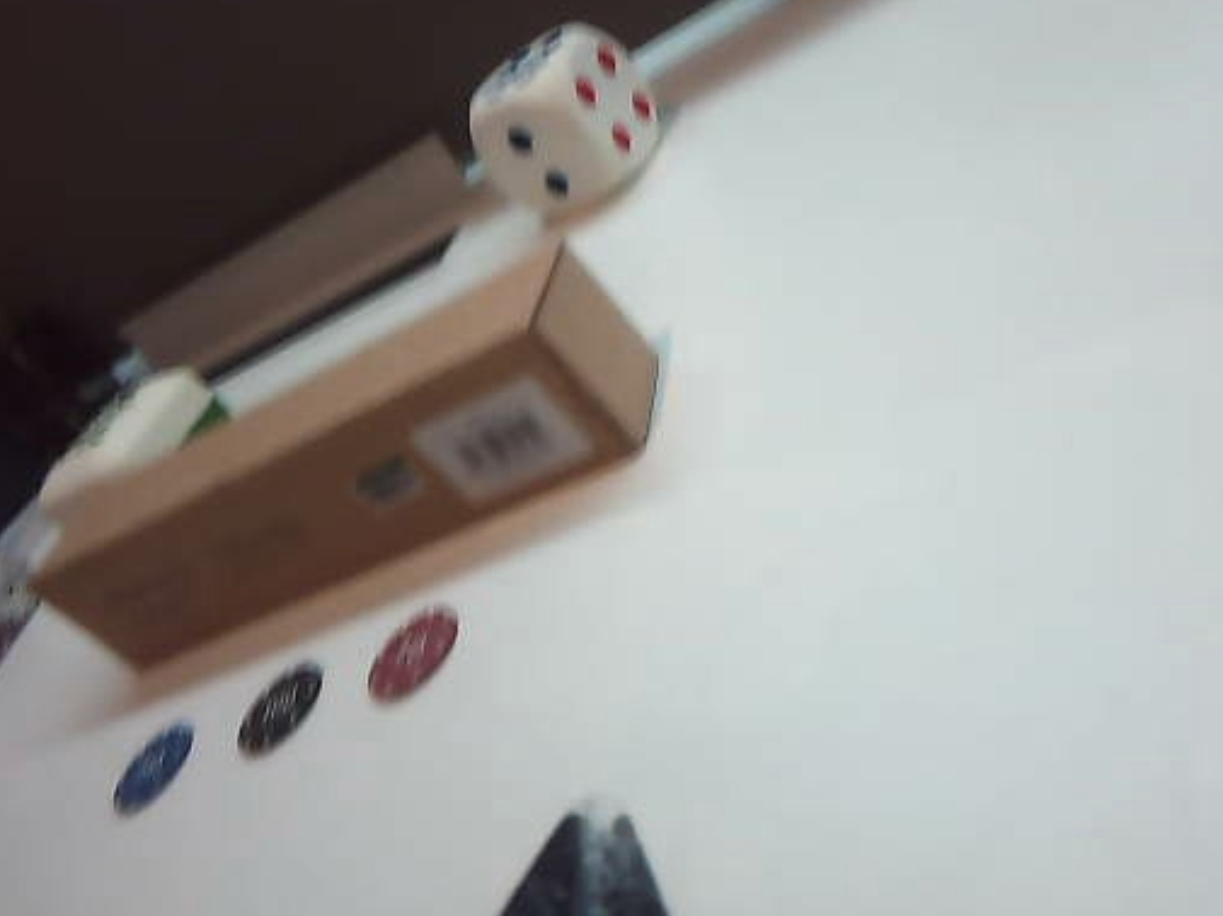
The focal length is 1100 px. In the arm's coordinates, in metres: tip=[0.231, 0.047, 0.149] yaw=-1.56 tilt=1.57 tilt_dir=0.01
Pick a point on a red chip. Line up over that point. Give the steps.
Red chip: pixel (420, 648)
Going straight down, the gripper lands: below the picture
Gap right in the picture ≈ -0.189 m
Gap up in the picture ≈ 0.219 m
Picture right, in the arm's axes = (cos(yaw), sin(yaw)) = (cos(-1.56), sin(-1.56)) = (0.011, -1.000)
Picture up, in the arm's axes = (-sin(yaw), cos(yaw)) = (1.000, 0.011)
Move = gap right * picture right + gap up * picture up = -0.189 * (0.011, -1.000) + 0.219 * (1.000, 0.011) = (0.217, 0.191) m
New position = tip + move = (0.231, 0.047) + (0.217, 0.191) = (0.448, 0.238) m
Distance to move = sqrt(0.217^2 + 0.191^2) = 0.289 m
Already lined up (within 0.02 m)? 0.289 >= 0.02, so no
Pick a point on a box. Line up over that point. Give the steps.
Box: pixel (517, 391)
Going straight down, the gripper lands: below the picture
Gap right in the picture ≈ -0.119 m
Gap up in the picture ≈ 0.267 m
Picture right, in the arm's axes = (cos(yaw), sin(yaw)) = (cos(-1.56), sin(-1.56)) = (0.011, -1.000)
Picture up, in the arm's axes = (-sin(yaw), cos(yaw)) = (1.000, 0.011)
Move = gap right * picture right + gap up * picture up = -0.119 * (0.011, -1.000) + 0.267 * (1.000, 0.011) = (0.266, 0.122) m
New position = tip + move = (0.231, 0.047) + (0.266, 0.122) = (0.497, 0.169) m
Distance to move = sqrt(0.266^2 + 0.122^2) = 0.293 m
Already lined up (within 0.02 m)? 0.293 >= 0.02, so no
